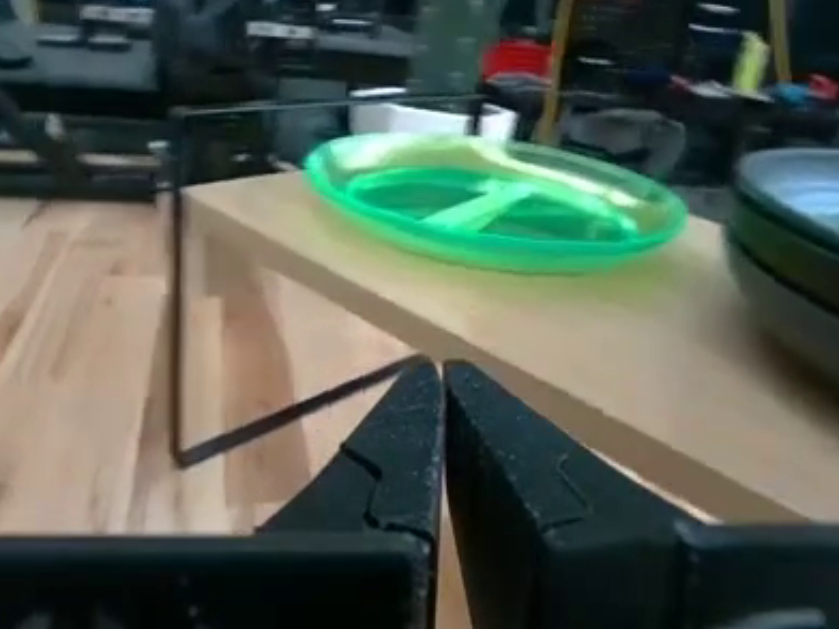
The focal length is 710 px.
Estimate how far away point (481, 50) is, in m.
0.596
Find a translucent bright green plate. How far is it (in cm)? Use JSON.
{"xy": [498, 205], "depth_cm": 30.6}
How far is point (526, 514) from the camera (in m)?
0.064
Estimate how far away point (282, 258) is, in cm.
24.9
